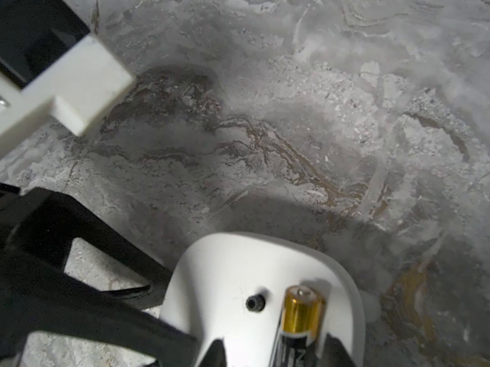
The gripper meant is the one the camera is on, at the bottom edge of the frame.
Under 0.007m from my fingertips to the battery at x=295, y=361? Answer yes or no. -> no
